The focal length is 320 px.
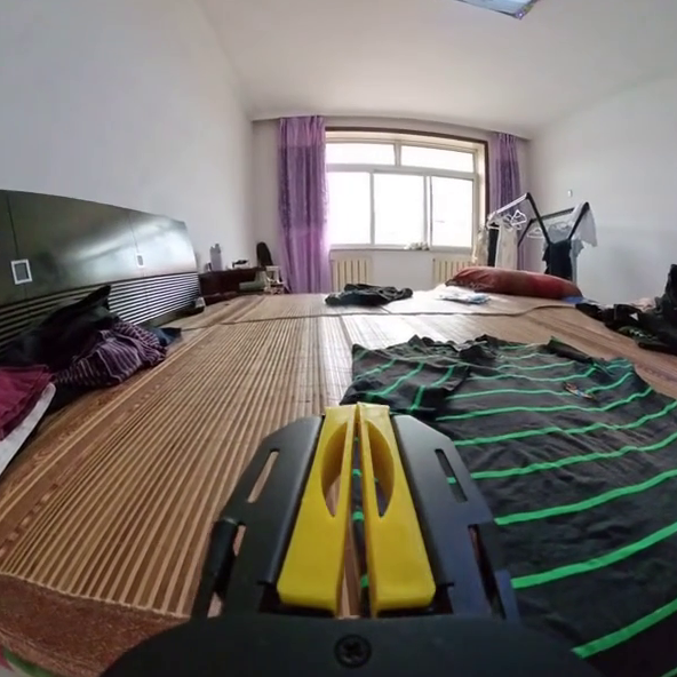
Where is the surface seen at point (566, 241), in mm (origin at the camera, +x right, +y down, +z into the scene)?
(2783, -1337, 3398)

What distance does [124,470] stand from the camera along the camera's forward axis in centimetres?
37.3

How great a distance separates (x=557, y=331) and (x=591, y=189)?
4.366m

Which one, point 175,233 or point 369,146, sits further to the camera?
point 369,146

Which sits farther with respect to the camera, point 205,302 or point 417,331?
point 205,302

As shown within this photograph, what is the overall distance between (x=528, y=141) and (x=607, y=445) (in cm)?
701.3

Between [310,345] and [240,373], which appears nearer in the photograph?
[240,373]

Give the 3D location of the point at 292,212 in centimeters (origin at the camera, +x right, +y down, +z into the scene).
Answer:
(-73.0, -203.0, 501.7)

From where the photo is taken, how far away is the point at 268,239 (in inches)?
201.38

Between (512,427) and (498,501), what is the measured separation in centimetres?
18.0

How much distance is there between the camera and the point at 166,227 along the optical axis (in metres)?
2.242

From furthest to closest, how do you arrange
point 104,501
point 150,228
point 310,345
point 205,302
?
point 205,302 → point 150,228 → point 310,345 → point 104,501

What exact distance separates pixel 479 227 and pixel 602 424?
19.842ft

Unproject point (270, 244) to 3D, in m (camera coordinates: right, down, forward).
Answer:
(-1.083, -1.543, 5.124)

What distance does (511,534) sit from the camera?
0.244 metres

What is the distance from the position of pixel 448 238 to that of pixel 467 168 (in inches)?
59.07

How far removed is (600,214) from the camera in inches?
137.96

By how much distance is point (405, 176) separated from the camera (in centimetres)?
554.9

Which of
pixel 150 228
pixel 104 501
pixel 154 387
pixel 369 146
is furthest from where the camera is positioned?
pixel 369 146

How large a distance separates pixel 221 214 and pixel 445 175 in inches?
162.82

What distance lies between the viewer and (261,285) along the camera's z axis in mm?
2973

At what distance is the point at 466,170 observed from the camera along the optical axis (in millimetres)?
5638

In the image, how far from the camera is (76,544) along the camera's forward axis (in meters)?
0.228
